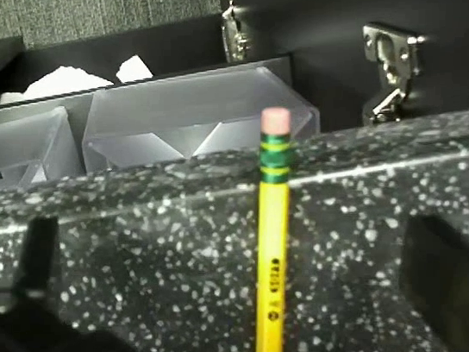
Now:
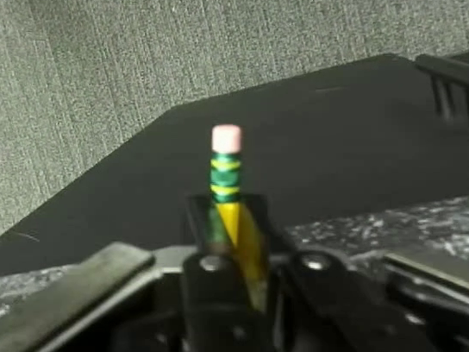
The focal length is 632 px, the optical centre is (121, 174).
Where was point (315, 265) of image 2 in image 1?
on the gripper
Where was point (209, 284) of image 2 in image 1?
on the gripper
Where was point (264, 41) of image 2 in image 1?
out of view
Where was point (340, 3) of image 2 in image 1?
out of view
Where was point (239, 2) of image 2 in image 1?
out of view
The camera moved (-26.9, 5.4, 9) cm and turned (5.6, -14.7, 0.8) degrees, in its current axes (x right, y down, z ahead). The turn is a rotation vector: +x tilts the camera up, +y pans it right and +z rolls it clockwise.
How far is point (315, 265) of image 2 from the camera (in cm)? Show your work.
In image 1: it moves with the camera, so can't triangulate
Depth ≈ 12.7 cm
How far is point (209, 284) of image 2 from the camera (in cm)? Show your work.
In image 1: it moves with the camera, so can't triangulate
Depth ≈ 12.0 cm
